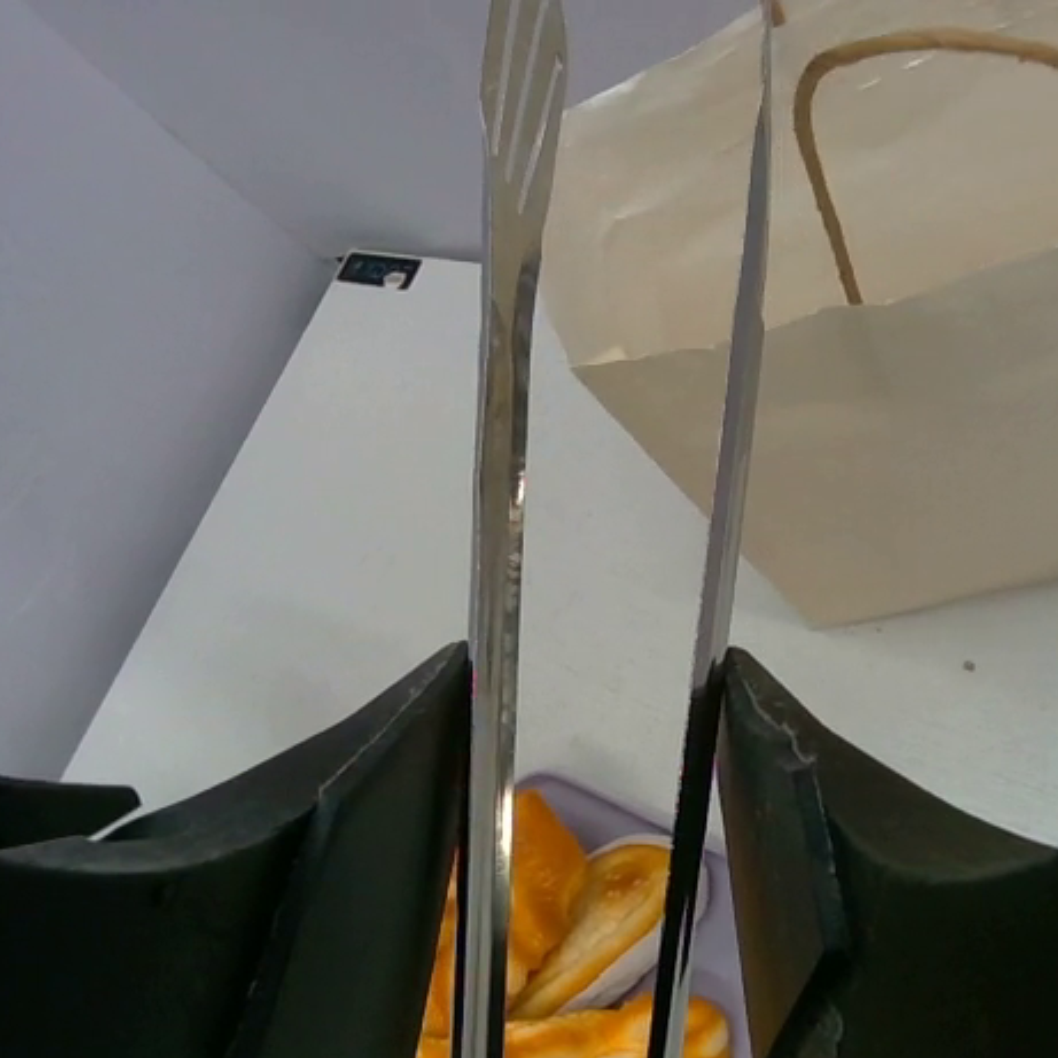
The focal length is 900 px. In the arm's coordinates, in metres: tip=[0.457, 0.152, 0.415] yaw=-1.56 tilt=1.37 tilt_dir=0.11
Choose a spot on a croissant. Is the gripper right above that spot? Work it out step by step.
Croissant: at (590, 1054)
Where the gripper would land: (946, 900)
Offset right in the image ≈ -0.180 m
Offset up in the image ≈ -0.074 m
Image right, in the arm's axes = (cos(yaw), sin(yaw)) = (cos(-1.56), sin(-1.56)) = (0.011, -1.000)
Image up, in the arm's axes = (-sin(yaw), cos(yaw)) = (1.000, 0.011)
Move = offset right × image right + offset up × image up = -0.180 × (0.011, -1.000) + (-0.074) × (1.000, 0.011) = (-0.076, 0.179) m
Target = tip + move = (0.457, 0.152) + (-0.076, 0.179) = (0.381, 0.331) m
Distance to move = √((-0.076)² + 0.179²) = 0.194 m
Lined up (within 0.02 m)? 0.194 ≥ 0.02, so no
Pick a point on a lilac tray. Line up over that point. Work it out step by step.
Lilac tray: at (600, 820)
Where the gripper would land: (946, 900)
Offset right in the image ≈ -0.203 m
Offset up in the image ≈ 0.055 m
Image right, in the arm's axes = (cos(yaw), sin(yaw)) = (cos(-1.56), sin(-1.56)) = (0.011, -1.000)
Image up, in the arm's axes = (-sin(yaw), cos(yaw)) = (1.000, 0.011)
Move = offset right × image right + offset up × image up = -0.203 × (0.011, -1.000) + 0.055 × (1.000, 0.011) = (0.053, 0.204) m
Target = tip + move = (0.457, 0.152) + (0.053, 0.204) = (0.510, 0.356) m
Distance to move = √(0.053² + 0.204²) = 0.211 m
Already lined up (within 0.02 m)? 0.211 ≥ 0.02, so no
